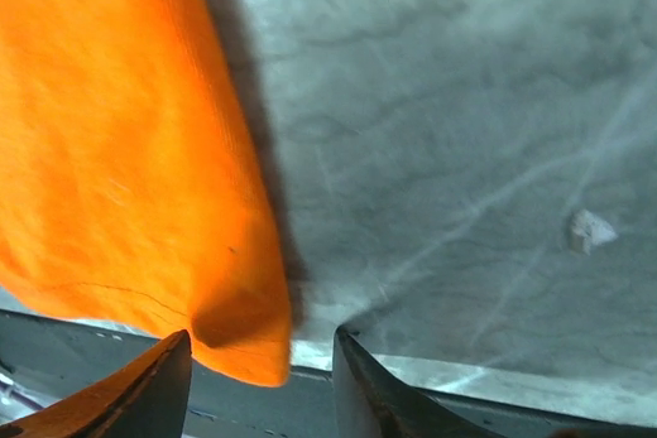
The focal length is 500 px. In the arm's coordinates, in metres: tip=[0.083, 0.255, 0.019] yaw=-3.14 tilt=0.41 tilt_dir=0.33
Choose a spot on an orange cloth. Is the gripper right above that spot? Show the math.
Orange cloth: pixel (58, 144)
Where the gripper would land: (260, 345)
Gap right in the image ≈ -0.047 m
Gap up in the image ≈ 0.062 m
Image right, in the arm's axes = (cos(yaw), sin(yaw)) = (cos(-3.14), sin(-3.14)) = (-1.000, -0.002)
Image up, in the arm's axes = (-sin(yaw), cos(yaw)) = (0.002, -1.000)
Move = gap right · image right + gap up · image up = -0.047 · (-1.000, -0.002) + 0.062 · (0.002, -1.000) = (0.047, -0.062) m
Goal = tip + move = (0.083, 0.255) + (0.047, -0.062) = (0.130, 0.193) m
Distance to move = √(0.047² + (-0.062)²) = 0.078 m
Lined up (within 0.02 m)? 0.078 ≥ 0.02, so no
